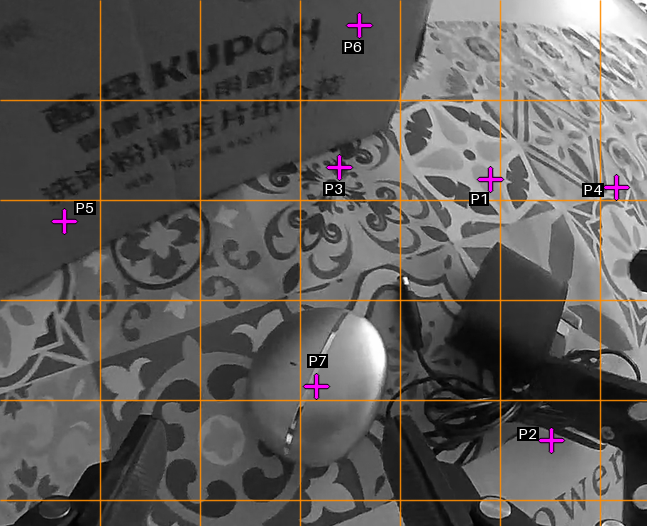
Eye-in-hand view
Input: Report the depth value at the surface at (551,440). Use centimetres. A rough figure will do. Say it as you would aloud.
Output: Eighteen centimetres.
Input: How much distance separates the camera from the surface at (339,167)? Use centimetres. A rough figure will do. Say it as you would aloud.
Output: Twenty-three centimetres.
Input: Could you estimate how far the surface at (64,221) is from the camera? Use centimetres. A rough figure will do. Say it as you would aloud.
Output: Sixteen centimetres.
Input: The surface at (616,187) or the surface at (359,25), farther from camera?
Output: The surface at (616,187).
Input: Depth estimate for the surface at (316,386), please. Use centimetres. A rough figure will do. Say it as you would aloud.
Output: Fifteen centimetres.
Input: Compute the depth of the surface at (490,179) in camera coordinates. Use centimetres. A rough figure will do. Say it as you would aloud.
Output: Twenty-four centimetres.
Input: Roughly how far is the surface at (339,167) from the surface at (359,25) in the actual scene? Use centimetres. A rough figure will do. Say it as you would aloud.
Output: Nine centimetres.
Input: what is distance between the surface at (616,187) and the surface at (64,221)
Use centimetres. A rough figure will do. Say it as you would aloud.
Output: Thirty-four centimetres.
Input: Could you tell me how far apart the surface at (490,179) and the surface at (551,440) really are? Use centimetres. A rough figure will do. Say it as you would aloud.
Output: Fifteen centimetres.
